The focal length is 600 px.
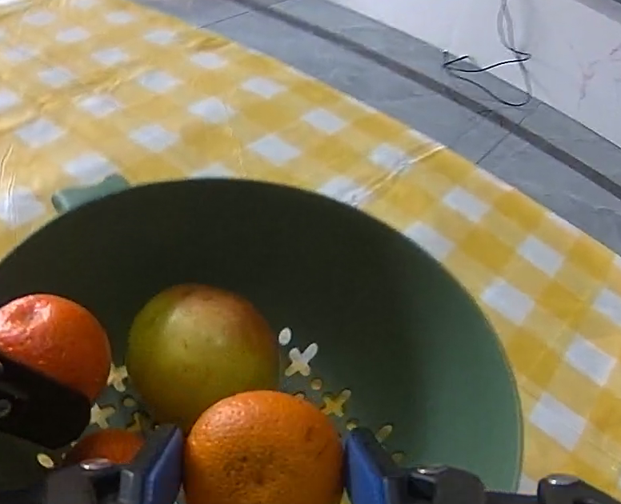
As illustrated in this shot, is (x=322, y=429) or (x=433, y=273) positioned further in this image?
(x=433, y=273)

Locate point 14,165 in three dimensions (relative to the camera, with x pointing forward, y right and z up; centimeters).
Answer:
(36.1, -19.4, 6.1)

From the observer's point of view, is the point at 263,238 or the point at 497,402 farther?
the point at 263,238

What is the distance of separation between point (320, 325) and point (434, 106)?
1183mm

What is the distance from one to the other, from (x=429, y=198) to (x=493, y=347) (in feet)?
0.67

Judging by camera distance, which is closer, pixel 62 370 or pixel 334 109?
pixel 62 370

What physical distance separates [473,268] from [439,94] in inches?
44.74

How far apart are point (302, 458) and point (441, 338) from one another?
11.8 centimetres

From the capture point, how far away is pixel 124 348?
0.838 ft

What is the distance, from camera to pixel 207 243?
0.847ft

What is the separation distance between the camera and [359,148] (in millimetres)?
431

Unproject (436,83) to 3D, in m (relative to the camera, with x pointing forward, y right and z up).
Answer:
(1.444, 0.318, 0.423)

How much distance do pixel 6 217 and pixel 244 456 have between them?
10.47 inches

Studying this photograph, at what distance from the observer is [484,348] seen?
216 mm

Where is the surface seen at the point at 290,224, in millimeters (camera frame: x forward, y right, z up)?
(258, -8, 12)

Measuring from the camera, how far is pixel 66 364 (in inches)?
6.22

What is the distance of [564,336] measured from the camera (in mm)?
332

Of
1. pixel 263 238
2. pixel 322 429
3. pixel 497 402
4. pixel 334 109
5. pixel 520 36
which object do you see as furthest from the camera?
pixel 520 36

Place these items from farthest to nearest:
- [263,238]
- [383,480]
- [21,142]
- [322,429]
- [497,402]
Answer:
[21,142]
[263,238]
[497,402]
[322,429]
[383,480]

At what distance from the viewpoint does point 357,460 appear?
0.398 feet

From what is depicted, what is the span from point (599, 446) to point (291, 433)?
224mm

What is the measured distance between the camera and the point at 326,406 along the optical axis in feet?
0.90

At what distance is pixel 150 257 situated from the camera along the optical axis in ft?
0.82
